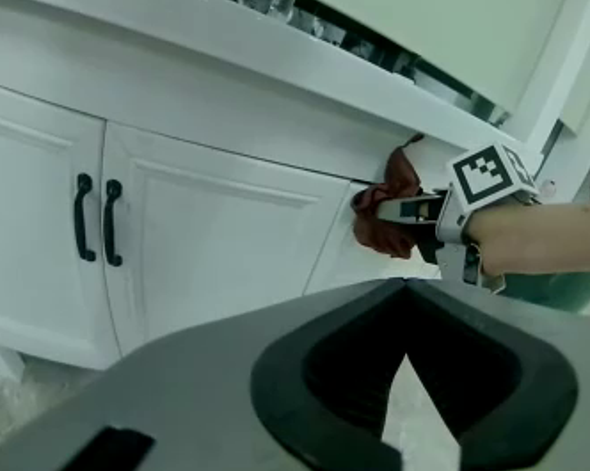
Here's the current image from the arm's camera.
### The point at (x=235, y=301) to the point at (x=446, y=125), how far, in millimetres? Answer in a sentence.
In the real scene, the point at (x=235, y=301) and the point at (x=446, y=125) are separated by 394 mm, point to point.

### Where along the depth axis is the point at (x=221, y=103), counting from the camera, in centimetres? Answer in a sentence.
Seen from the camera, the point at (x=221, y=103) lies at a depth of 25.6 cm.

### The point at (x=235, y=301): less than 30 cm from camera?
No.

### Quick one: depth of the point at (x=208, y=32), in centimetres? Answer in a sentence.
The depth of the point at (x=208, y=32) is 18.3 cm.

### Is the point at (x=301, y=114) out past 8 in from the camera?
Yes.

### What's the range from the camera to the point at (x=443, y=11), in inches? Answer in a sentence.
The estimated depth of the point at (x=443, y=11) from the camera is 25.7 in.

